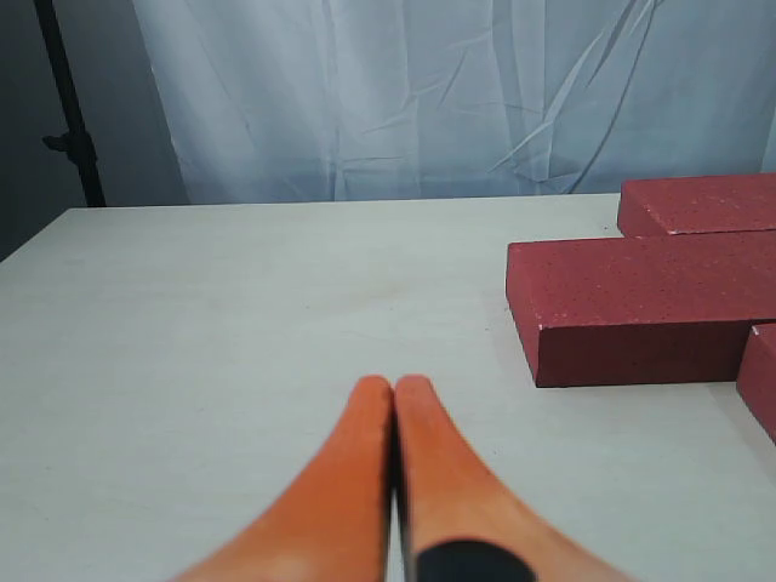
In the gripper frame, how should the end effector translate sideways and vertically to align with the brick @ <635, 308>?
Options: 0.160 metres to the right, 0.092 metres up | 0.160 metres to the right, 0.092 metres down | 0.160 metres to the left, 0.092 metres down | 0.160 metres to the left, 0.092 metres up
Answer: 0.160 metres to the right, 0.092 metres down
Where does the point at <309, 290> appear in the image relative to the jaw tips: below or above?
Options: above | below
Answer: above
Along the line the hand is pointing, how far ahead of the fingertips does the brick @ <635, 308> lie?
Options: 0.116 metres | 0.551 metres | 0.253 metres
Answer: 0.253 metres
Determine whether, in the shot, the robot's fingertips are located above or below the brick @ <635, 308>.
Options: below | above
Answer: below
